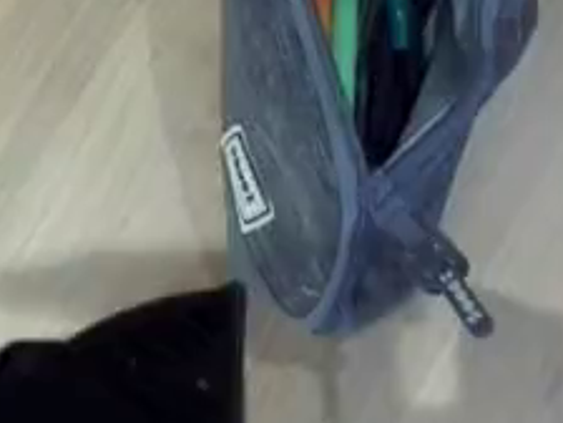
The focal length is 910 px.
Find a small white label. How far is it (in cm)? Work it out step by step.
Position in the image: (252, 212)
Edges: (224, 135), (259, 227)
Span in pixels = √((259 − 224)² + (227 − 135)²) = 98 px
Actual span ≈ 3.9 cm
Distance = focal length × actual span ÷ span in pixels = 910 × 3.9 ÷ 98 = 36.2 cm
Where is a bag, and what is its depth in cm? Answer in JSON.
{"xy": [338, 240], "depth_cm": 29.9}
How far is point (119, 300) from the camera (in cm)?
37.3
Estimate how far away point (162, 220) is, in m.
0.38
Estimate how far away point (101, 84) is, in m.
0.38
